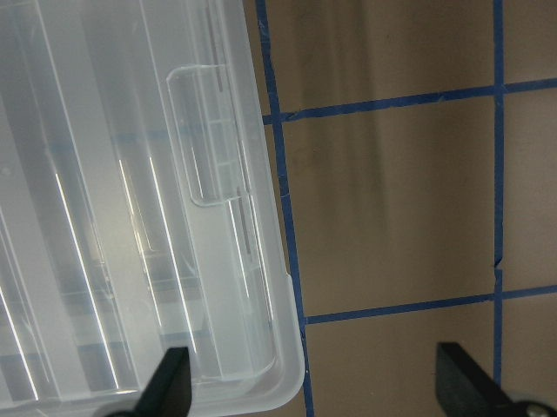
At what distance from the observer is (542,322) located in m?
0.491

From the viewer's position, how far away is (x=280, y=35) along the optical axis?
1.339 feet

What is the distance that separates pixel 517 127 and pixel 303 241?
0.861 ft

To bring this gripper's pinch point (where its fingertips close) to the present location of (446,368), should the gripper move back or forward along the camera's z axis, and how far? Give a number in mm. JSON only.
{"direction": "back", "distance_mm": 24}

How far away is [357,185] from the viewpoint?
446 millimetres

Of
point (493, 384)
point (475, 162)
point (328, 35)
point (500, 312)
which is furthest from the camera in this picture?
point (500, 312)

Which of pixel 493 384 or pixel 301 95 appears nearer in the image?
pixel 493 384

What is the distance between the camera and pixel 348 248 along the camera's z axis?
46.3 cm

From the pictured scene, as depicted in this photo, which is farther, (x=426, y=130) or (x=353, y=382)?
(x=353, y=382)

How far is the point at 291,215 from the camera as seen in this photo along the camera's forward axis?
1.483 ft

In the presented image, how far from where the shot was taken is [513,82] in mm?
423

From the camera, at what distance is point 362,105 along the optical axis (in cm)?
42.6

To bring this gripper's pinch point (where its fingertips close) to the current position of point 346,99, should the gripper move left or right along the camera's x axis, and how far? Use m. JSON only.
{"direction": "right", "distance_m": 0.058}

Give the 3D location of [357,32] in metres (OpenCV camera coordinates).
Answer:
(0.078, -0.178, 0.409)

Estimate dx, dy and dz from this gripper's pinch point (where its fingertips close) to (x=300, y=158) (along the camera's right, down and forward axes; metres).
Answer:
(0.010, -0.112, 0.277)

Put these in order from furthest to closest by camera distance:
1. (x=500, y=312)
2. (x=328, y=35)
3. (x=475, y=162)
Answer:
(x=500, y=312) > (x=475, y=162) > (x=328, y=35)

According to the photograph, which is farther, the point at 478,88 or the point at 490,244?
the point at 490,244

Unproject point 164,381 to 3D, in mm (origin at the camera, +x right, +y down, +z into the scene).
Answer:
(-34, 52, 120)

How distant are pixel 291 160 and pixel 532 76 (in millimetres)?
267

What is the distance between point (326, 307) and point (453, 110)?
0.262 metres

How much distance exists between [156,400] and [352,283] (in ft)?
1.254

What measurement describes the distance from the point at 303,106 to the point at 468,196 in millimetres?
210

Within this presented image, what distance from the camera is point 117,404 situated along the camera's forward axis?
386 millimetres

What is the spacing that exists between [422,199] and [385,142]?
7.8cm

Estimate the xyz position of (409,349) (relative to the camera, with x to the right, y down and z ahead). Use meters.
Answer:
(0.158, 0.173, 0.495)

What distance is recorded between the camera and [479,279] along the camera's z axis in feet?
1.559

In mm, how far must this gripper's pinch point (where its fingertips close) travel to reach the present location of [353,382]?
388
